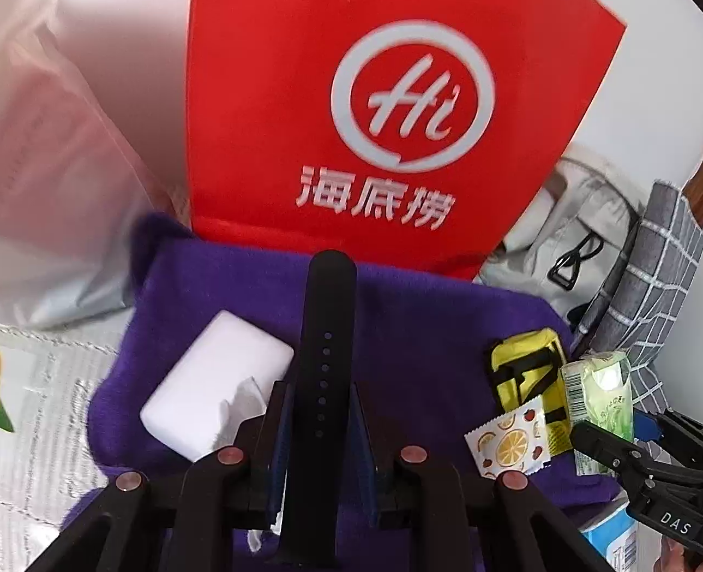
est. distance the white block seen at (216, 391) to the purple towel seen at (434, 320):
17cm
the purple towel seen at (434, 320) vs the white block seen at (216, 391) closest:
the white block
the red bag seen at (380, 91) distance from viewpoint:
14cm
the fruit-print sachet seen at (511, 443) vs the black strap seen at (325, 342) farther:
the fruit-print sachet
